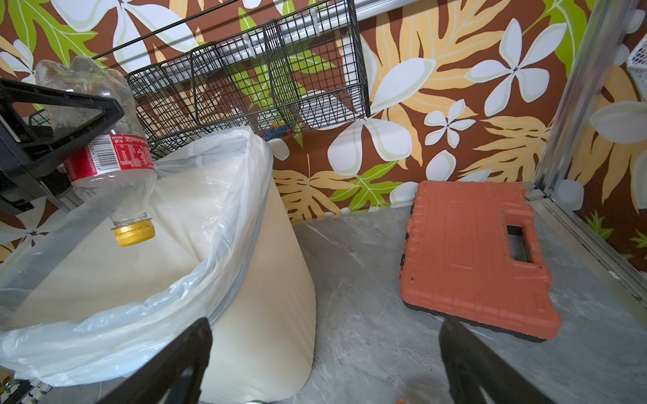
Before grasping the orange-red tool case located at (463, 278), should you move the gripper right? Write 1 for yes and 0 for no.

1

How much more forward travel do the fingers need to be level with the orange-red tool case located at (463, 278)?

194 millimeters

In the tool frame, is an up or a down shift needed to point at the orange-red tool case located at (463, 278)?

down

